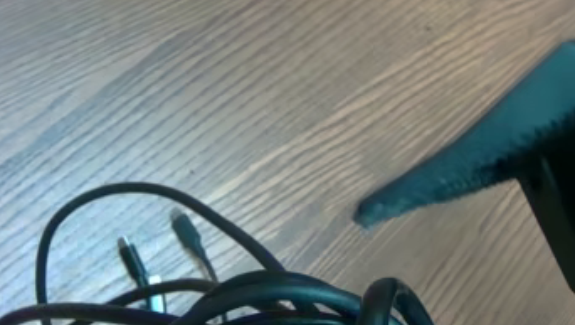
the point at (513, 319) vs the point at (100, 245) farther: The point at (513, 319)
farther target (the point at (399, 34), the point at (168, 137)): The point at (399, 34)
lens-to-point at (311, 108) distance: 47.2 cm
